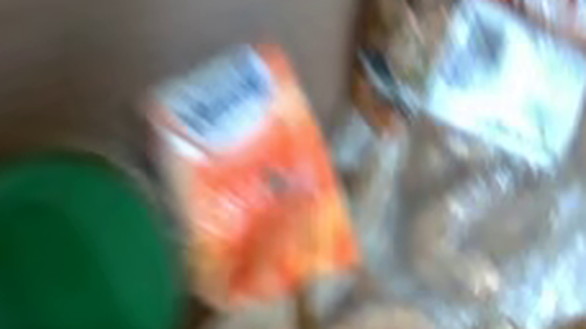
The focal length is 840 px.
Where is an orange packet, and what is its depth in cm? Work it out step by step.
Pixel: (242, 155)
Endpoints: (213, 61), (284, 294)
Span in pixels = √((284 - 213)² + (294 - 61)²) = 244 px
Real span ≈ 7.8 cm
Distance from the camera = focal length × real span / span in pixels = 840 × 7.8 / 244 = 26.9 cm
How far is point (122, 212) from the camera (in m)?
0.206
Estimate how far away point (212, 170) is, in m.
0.261
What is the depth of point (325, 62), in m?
0.291
